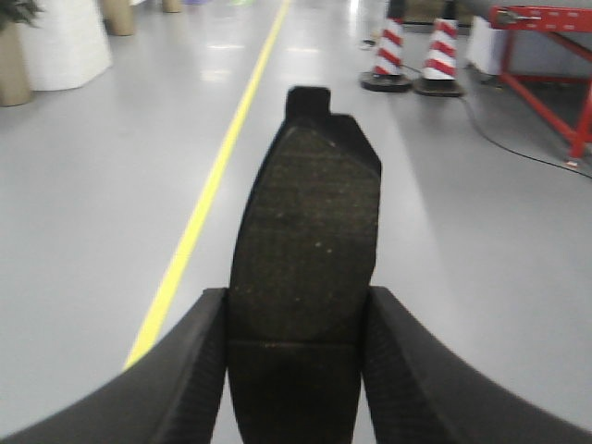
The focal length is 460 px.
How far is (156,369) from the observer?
78mm

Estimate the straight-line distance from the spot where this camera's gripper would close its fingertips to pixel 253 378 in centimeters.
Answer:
1.9

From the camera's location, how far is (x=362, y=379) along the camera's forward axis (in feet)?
0.408

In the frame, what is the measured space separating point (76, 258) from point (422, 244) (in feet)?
4.119

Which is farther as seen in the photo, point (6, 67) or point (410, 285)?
point (6, 67)

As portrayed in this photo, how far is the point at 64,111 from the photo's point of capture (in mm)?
2954

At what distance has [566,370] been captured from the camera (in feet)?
3.812

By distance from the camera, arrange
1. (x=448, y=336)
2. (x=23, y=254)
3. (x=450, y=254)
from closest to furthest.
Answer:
1. (x=448, y=336)
2. (x=450, y=254)
3. (x=23, y=254)

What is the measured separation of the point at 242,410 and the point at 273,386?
11 millimetres

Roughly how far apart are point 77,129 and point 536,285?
2.534 m

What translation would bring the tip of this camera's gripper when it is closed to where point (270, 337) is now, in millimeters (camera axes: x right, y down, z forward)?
(-7, 3, -3)

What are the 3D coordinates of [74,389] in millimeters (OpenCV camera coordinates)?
(-535, 439, 1107)

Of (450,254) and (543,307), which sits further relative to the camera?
(450,254)

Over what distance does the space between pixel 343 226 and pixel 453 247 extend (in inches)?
61.58

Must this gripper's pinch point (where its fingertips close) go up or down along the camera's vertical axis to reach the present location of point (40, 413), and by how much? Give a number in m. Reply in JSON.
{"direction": "down", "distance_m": 0.443}

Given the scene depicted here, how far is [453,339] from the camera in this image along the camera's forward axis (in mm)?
1254

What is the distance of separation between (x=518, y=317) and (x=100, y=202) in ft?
5.651

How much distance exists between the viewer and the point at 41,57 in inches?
122.70

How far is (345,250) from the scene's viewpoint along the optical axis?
11.8 cm

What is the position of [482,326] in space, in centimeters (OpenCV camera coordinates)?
(51.6, 33.3, 128.2)

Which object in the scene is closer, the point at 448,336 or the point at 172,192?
the point at 448,336

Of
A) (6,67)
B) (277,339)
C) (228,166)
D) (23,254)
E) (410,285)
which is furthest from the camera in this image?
(6,67)

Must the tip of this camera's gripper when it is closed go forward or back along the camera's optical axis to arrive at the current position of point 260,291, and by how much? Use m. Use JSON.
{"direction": "back", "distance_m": 0.037}

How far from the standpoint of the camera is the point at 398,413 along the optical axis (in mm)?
90

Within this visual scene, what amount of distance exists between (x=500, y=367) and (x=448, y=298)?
25.4 centimetres

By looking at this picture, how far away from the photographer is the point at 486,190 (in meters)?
1.920

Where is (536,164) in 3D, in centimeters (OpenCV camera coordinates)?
(109.2, -20.0, 210.5)
